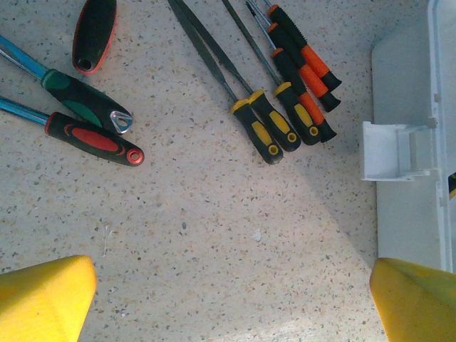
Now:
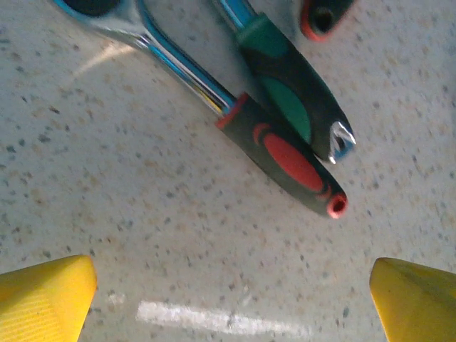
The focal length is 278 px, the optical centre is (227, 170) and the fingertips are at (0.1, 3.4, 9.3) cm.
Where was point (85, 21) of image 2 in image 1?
out of view
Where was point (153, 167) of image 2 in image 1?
[20, 170]
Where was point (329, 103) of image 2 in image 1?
[104, 102]
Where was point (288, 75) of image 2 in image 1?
[75, 95]
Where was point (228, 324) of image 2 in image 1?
[103, 254]
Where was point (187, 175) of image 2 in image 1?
[43, 169]
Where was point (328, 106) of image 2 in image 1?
[104, 104]
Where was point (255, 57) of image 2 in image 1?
[54, 92]
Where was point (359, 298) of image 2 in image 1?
[189, 214]
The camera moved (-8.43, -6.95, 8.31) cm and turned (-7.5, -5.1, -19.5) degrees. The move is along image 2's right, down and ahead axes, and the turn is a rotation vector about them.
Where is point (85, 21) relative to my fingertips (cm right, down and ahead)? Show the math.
Same point in image 1: out of view, so can't triangulate
Depth ≈ 9.4 cm
Right of the camera = (x − centre x) × depth ÷ focal length = (85 − 227) × 9.4 ÷ 278 = -4.8 cm
Down from the camera = (y − centre y) × depth ÷ focal length = (21 − 170) × 9.4 ÷ 278 = -5.0 cm
From the fingertips = (right, down, depth) − fingertips = (-4.8, -5.0, 9.4) − (0.1, 3.4, 9.3) = (-4.9, -8.4, 0.1) cm
Would closing now pinch that exact spot? no
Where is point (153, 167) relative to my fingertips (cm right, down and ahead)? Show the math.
Same point in image 1: (20, 170)
Lens distortion: small
Without the rotation = (20, 170) rotated by (7.5, 5.1, 19.5) degrees = (69, 72)
Disparity in y = 72 − 167 = -95 px
Pixels from centre = 72 − 170 = -98 px
Depth = (focal length × move down − pixels from centre × move ahead) ÷ disparity = (278 × (-6.95) − (-98) × 8.31) ÷ (-95) = (-1932.1 − (-814.38)) ÷ (-95) = -1117.72 ÷ (-95) = 11.8 cm
Right of the camera = (x − centre x) × depth ÷ focal length = (153 − 227) × 11.8 ÷ 278 = -3.1 cm
Down from the camera = (y − centre y) × depth ÷ focal length = (167 − 170) × 11.8 ÷ 278 = -0.1 cm
From the fingertips = (right, down, depth) − fingertips = (-3.1, -0.1, 11.8) − (0.1, 3.4, 9.3) = (-3.2, -3.5, 2.5) cm
Would closing now pinch that exact spot? no
